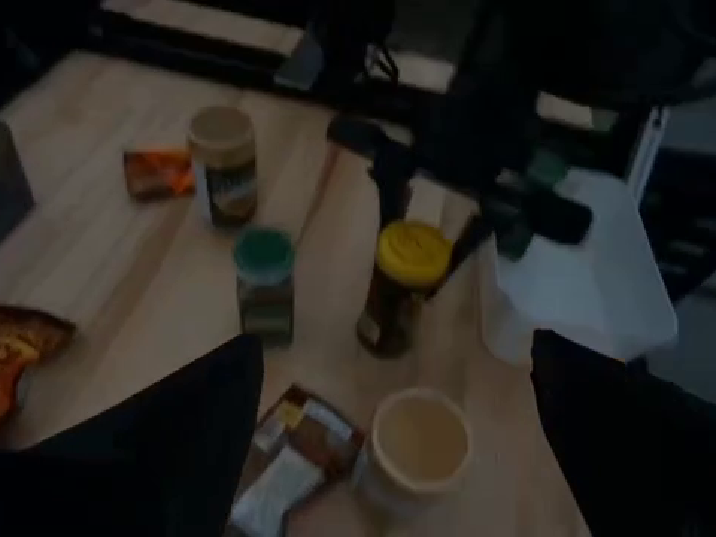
the spot at (430, 78) camera distance: 27.0 inches.
the spot at (243, 70) camera range: 25.2 inches.
which nearer the spot at (266, 111) or the spot at (36, 299): The spot at (36, 299).
farther object (the spot at (427, 69) | the spot at (492, 82)): The spot at (427, 69).
the spot at (507, 428) distance from the spot at (430, 78): 19.5 inches.
the spot at (507, 428) depth estimate: 15.6 inches.
